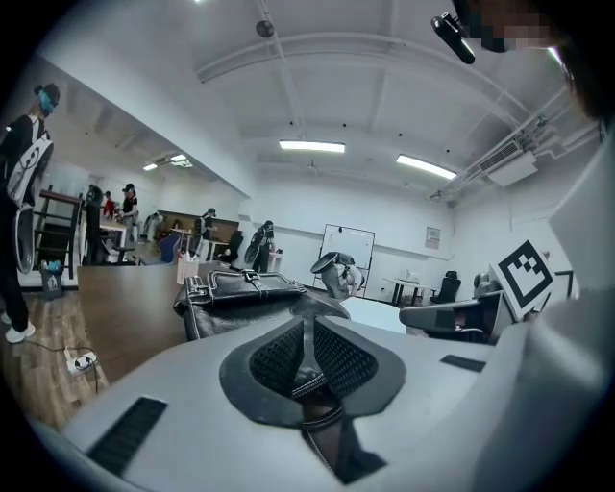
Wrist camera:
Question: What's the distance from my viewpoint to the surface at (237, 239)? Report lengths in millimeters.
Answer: 3704 millimeters

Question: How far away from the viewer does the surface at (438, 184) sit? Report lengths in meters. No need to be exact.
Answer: 2.78 meters

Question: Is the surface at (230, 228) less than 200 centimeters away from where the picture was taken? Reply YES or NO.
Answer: NO

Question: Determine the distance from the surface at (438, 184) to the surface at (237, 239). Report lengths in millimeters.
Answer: 5460 millimeters

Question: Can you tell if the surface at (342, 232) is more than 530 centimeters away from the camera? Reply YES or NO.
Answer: NO

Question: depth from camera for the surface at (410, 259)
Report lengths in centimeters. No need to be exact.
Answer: 329 centimeters

